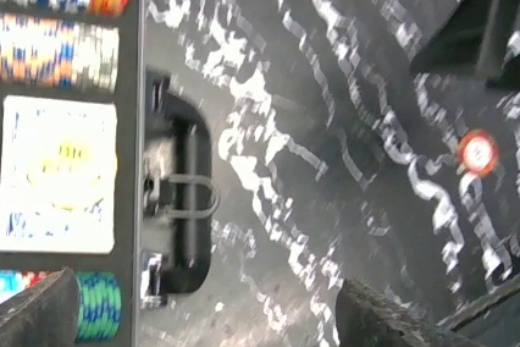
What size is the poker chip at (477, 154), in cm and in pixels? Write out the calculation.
Real size ~ 4.2 cm
Edge pixels: (477, 130), (477, 175)
Size in the image = 175 - 130 = 45 px
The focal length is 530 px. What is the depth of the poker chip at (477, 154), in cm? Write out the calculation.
Depth = focal length * real size / size in the image = 530 * 4.2 / 45 = 49.5 cm
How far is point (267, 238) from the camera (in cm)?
40.7
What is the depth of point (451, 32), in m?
0.343
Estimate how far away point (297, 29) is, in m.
0.438
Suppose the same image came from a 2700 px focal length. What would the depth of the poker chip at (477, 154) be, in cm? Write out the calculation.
Depth = focal length * real size / size in the image = 2700 * 4.2 / 45 = 252.0 cm
